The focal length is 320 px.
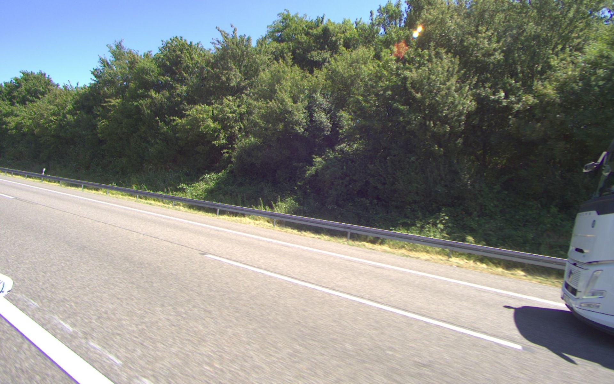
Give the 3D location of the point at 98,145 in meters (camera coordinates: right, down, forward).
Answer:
(-22.79, -5.72, 34.28)

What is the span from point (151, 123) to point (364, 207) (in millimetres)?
21492

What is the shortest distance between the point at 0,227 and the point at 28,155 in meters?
45.8

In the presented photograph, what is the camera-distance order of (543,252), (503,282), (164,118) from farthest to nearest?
(164,118), (543,252), (503,282)

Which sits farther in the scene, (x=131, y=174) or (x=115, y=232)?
(x=131, y=174)

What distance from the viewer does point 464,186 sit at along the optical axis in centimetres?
1543

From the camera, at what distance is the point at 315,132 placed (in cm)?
1967

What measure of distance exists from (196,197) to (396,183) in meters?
14.3

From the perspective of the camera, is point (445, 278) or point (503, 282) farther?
point (503, 282)

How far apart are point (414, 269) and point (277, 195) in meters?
12.4

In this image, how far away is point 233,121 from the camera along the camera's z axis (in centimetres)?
2498

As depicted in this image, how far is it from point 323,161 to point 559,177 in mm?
11524

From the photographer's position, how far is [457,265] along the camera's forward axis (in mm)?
10724

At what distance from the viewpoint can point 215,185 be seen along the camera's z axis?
23.8 meters

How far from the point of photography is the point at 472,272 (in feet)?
32.1

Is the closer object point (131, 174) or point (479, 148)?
point (479, 148)

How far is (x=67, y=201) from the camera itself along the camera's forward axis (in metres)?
15.6

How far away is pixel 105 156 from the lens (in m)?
33.8

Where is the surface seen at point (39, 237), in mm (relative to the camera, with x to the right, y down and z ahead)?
(-5790, 770, 6798)

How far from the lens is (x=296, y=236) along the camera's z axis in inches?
542

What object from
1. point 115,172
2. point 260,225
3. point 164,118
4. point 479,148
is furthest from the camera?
point 115,172

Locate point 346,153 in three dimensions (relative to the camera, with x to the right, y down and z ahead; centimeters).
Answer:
(237, -285, 1984)

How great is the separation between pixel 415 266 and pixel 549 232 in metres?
7.72
